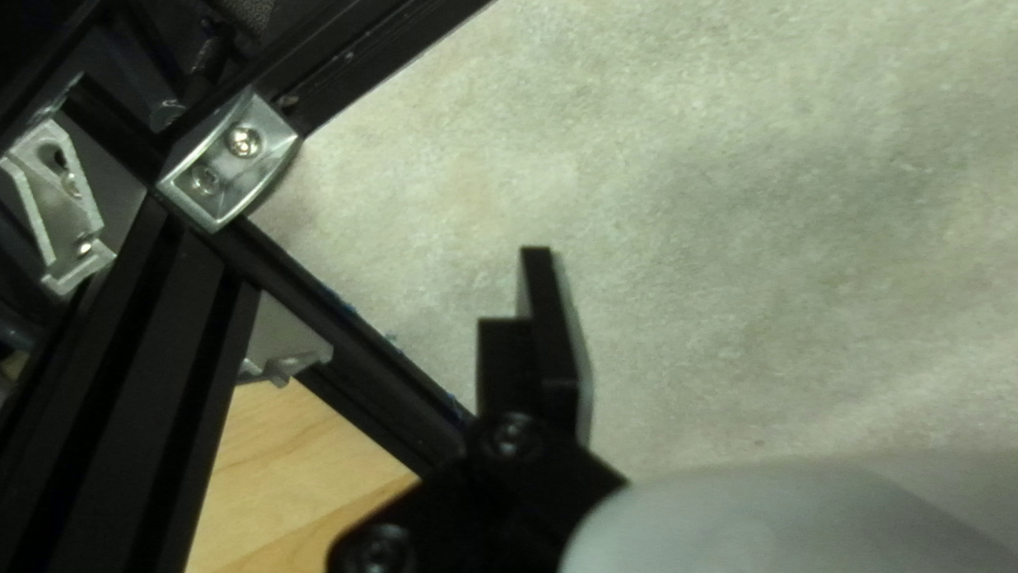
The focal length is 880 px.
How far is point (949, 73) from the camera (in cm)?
22.2
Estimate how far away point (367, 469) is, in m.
0.317
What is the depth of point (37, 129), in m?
0.204
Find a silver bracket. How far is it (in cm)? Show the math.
Position in the image: (230, 155)
Opposite edges: (178, 206), (277, 114)
Size in the image = √((277 − 178)² + (206 − 114)²) = 135 px
Real size ≈ 3.4 cm
Depth = focal length × real size / size in the image = 880 × 3.4 / 135 = 22.2 cm
